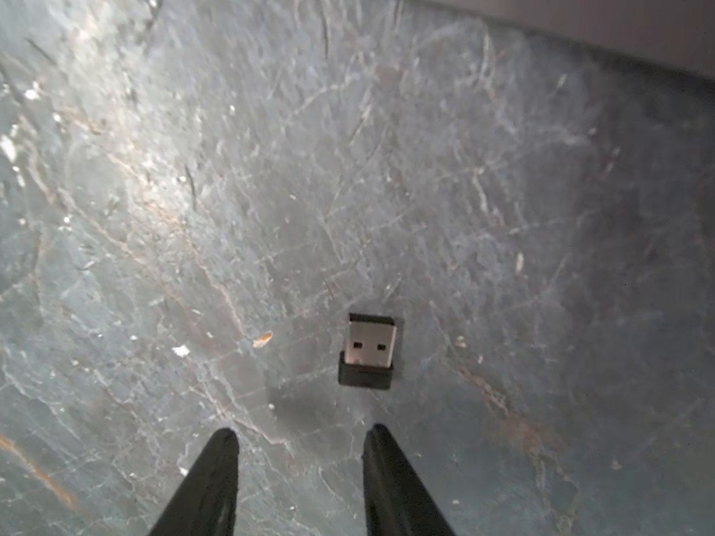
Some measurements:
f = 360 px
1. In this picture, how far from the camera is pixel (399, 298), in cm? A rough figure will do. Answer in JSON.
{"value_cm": 10}
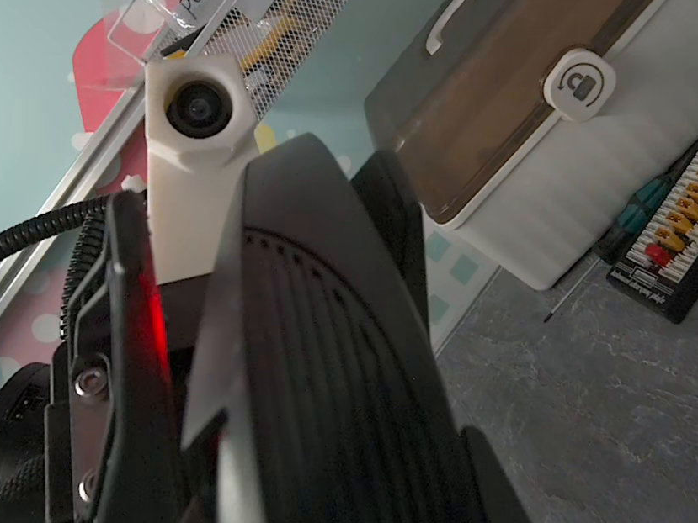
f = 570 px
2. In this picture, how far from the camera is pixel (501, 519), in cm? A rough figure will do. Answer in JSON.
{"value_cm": 8}
